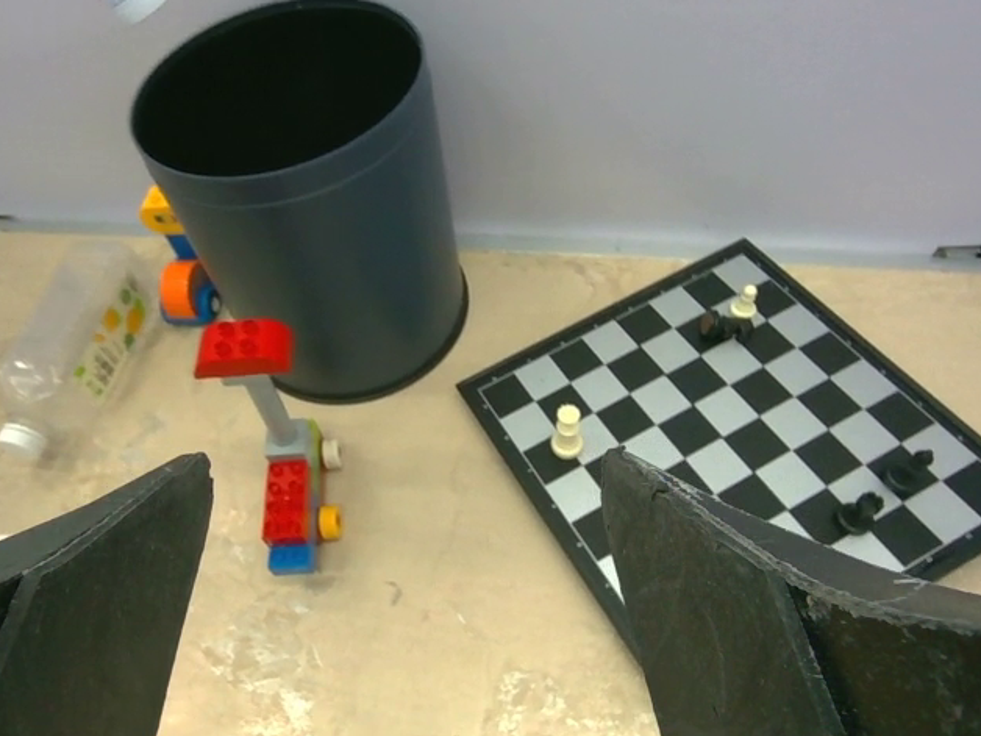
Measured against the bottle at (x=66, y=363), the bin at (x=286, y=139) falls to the right in the image.
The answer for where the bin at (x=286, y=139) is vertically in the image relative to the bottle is up.
